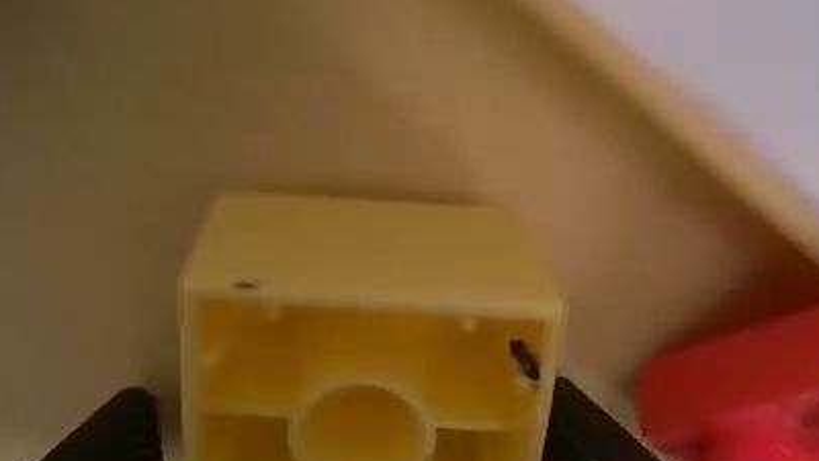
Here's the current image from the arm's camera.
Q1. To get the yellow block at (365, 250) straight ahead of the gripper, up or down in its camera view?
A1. Looks like up.

